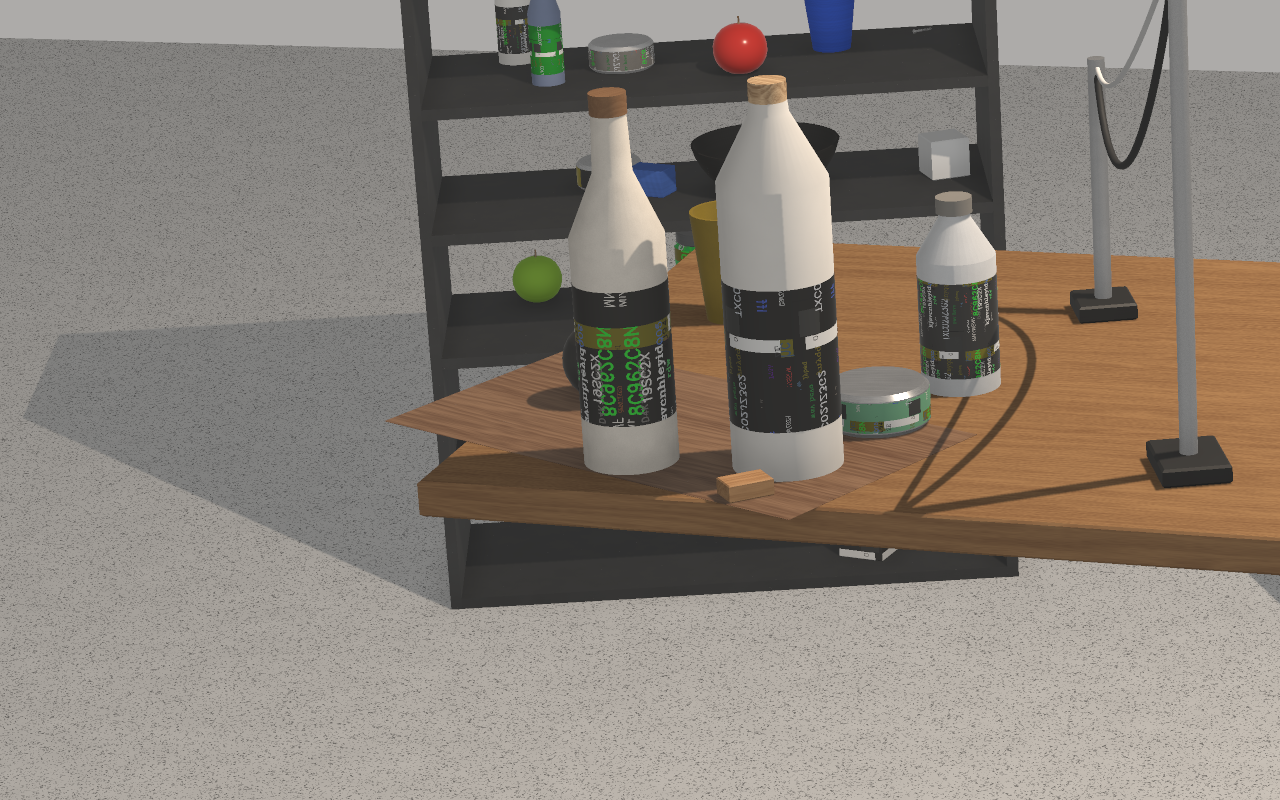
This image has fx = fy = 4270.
range to the bottle at x=621, y=308 ... 11 feet
range to the can at x=883, y=401 ... 11 feet
range to the surface at x=157, y=650 ... 18 feet
range to the surface at x=742, y=507 ... 11 feet
